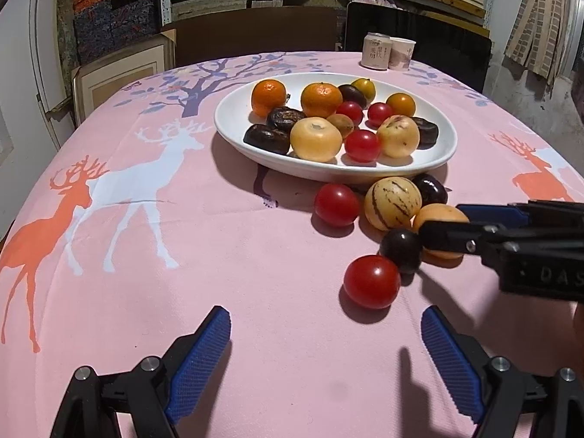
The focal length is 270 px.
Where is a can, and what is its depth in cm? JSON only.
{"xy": [375, 44], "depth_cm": 47.8}
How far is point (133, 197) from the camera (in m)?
0.189
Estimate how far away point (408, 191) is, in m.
0.168
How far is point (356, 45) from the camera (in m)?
1.102
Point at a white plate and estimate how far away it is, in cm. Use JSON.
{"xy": [234, 116], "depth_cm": 25.6}
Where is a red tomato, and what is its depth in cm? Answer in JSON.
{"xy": [371, 279], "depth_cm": 13.3}
